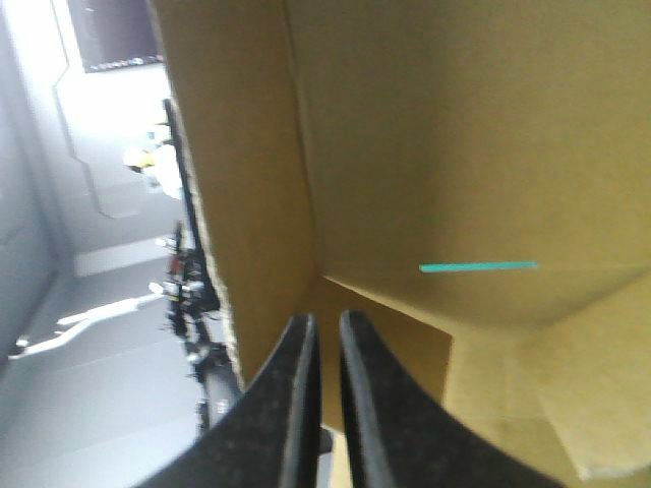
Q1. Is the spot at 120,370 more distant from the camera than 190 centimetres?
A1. Yes

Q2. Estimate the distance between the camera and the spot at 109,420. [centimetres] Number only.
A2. 352

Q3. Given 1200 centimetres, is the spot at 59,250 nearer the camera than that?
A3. Yes

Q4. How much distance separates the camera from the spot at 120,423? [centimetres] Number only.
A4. 350

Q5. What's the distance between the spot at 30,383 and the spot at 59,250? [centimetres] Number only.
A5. 166

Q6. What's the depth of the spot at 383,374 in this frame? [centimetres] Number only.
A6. 9

